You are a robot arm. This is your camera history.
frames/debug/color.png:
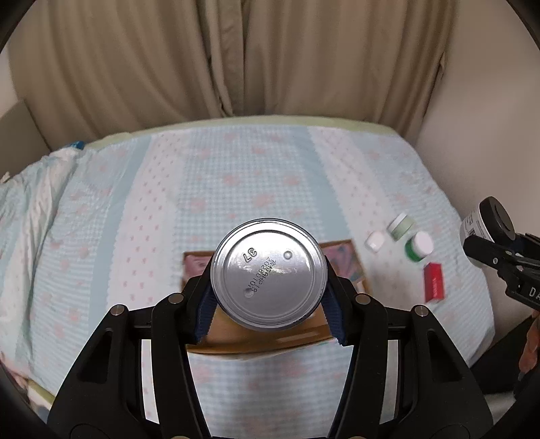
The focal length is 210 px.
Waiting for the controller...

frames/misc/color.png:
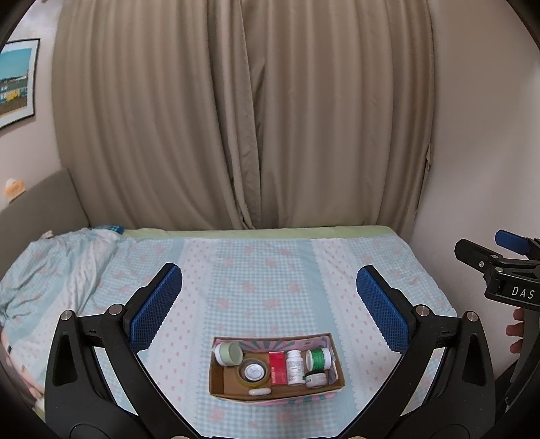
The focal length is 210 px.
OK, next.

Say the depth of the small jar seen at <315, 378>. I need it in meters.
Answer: 0.363 m
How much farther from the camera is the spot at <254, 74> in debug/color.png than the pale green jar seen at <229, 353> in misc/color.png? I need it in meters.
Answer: 0.250 m
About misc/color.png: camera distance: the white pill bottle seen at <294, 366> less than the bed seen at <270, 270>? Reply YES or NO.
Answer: YES
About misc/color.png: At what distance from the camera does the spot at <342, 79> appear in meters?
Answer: 0.680 m
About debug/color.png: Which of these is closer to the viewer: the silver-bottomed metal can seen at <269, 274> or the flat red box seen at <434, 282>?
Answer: The silver-bottomed metal can
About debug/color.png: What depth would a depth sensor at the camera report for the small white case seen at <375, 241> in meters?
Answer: 0.431 m
